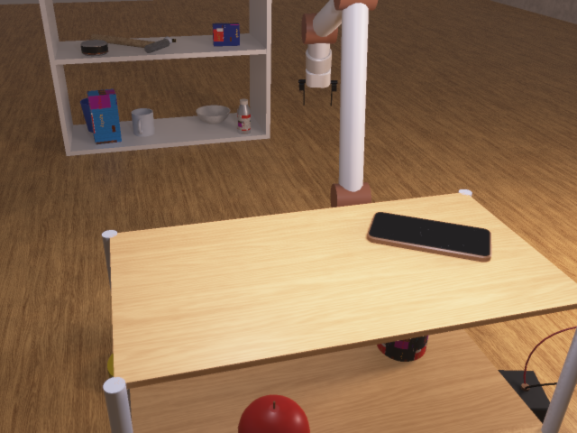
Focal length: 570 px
how far away is the spot at pixel <502, 365> from the camera in this shot
A) 44 inches
B) 22 inches

A) 44 inches

For this image, determine the depth of the phone located at <431, 236>.
A) 17 inches
B) 28 inches

B) 28 inches

Find the depth of the spot at pixel <420, 251>.
A) 38 inches
B) 54 inches
C) 27 inches

C) 27 inches

Give me the depth of the spot at pixel <96, 382>.
A) 88 inches
B) 391 inches
C) 185 inches
D) 41 inches

D) 41 inches

Depth estimate for the spot at pixel <333, 32>, please.
A) 359 inches
B) 192 inches
C) 102 inches
D) 55 inches

D) 55 inches

what is distance of the spot at pixel <526, 413> to the camera
A) 16 inches
B) 8 inches
C) 29 inches

C) 29 inches

Tell me which of the spot at pixel <520, 395> and the spot at pixel <392, 172> is more distant from the lens.
A) the spot at pixel <392, 172>
B) the spot at pixel <520, 395>

A) the spot at pixel <392, 172>

